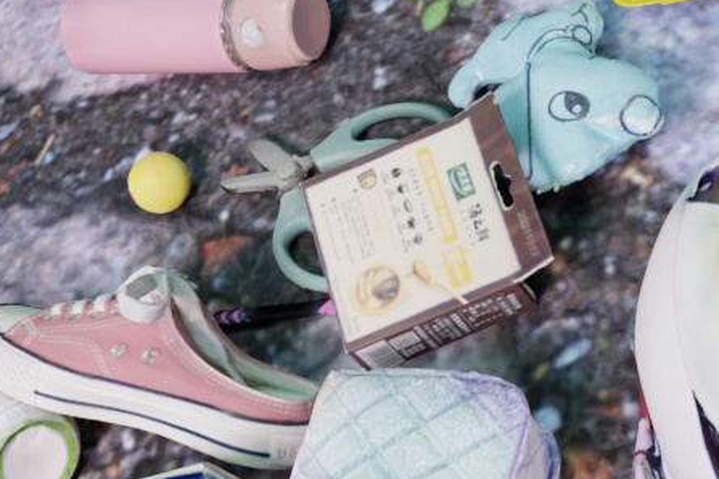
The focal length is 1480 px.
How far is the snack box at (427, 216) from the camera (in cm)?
82.0
